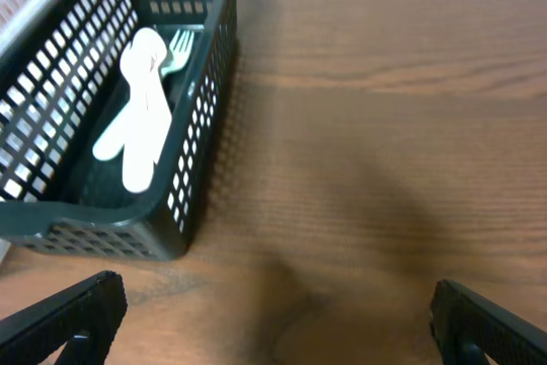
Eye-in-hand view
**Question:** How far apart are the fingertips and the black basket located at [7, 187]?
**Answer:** About 195 mm

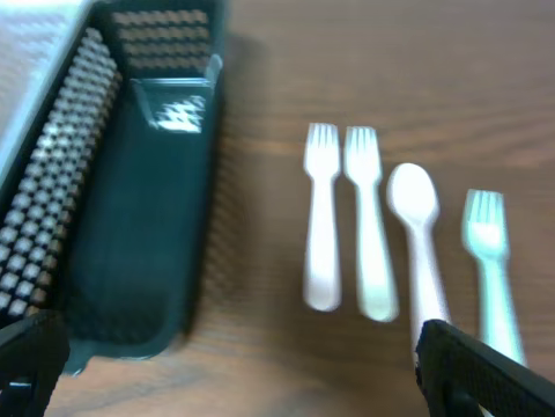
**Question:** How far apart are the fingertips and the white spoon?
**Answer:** About 247 mm

